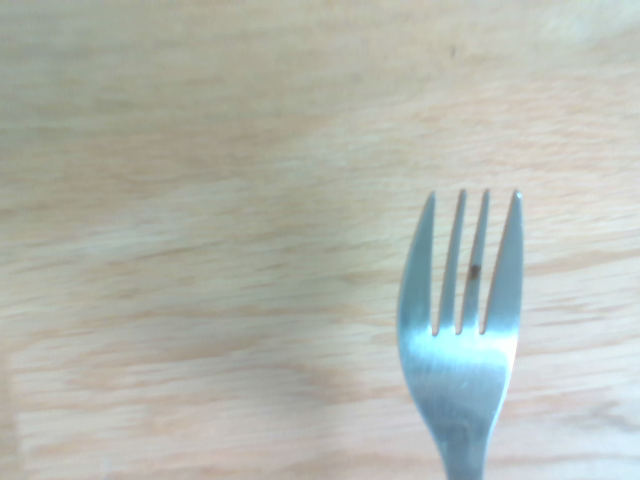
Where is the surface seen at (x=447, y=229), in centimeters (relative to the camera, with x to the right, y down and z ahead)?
(4.0, -0.2, 19.1)

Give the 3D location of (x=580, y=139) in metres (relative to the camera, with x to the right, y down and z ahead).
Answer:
(0.082, -0.030, 0.193)

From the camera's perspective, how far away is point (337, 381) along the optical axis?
19.1 centimetres

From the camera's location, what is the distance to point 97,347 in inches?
7.49

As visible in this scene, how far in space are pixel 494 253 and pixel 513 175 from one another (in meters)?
0.025

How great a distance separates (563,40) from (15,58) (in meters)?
0.173

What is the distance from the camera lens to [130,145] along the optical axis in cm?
19.2

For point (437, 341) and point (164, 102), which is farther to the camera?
point (164, 102)

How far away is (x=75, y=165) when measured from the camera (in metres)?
0.192

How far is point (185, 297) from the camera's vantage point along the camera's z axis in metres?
0.190

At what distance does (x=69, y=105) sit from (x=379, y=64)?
0.323ft

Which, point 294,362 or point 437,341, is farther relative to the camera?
point 294,362

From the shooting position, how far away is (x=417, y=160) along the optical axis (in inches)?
7.54

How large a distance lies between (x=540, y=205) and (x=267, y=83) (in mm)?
94

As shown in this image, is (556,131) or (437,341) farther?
(556,131)

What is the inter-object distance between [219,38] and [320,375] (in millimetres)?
111

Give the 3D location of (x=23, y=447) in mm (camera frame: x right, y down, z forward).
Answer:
(-92, 66, 190)

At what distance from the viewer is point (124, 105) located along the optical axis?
0.192m

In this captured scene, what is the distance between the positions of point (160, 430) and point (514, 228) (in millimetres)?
123

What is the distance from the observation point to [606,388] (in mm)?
191

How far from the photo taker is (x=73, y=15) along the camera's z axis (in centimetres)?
19.3
